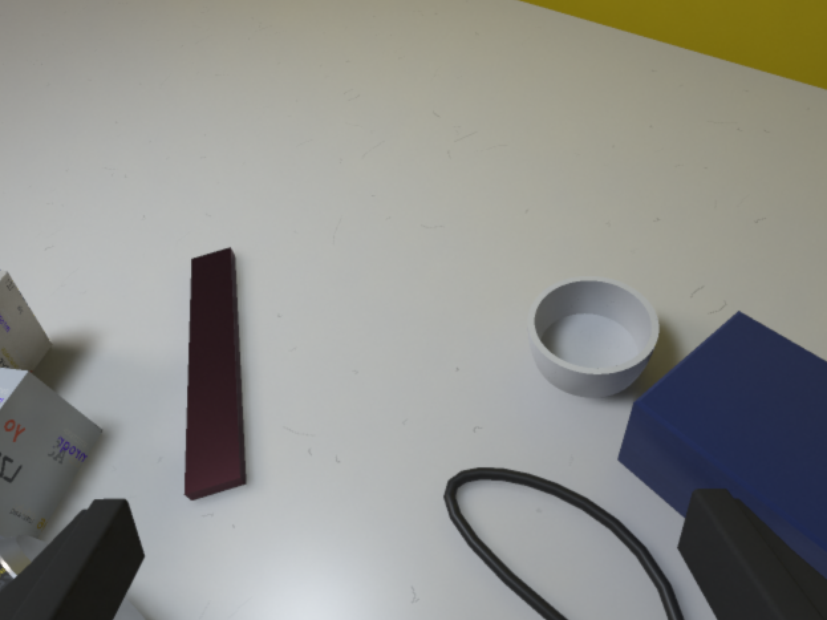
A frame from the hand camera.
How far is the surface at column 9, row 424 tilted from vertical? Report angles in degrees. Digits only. 0
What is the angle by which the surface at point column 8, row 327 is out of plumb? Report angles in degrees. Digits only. 22
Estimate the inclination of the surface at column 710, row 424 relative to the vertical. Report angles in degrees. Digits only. 90
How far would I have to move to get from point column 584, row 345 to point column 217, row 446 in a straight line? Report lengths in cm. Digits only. 17.9
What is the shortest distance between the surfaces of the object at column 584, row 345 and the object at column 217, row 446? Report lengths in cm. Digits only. 14.2
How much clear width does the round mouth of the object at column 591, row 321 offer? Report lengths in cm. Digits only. 4.9
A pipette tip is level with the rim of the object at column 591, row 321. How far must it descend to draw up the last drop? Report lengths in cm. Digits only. 2.2
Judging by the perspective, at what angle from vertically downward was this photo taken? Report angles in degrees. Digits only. 41
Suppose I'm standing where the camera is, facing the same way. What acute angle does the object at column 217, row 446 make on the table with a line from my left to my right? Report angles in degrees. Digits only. 76
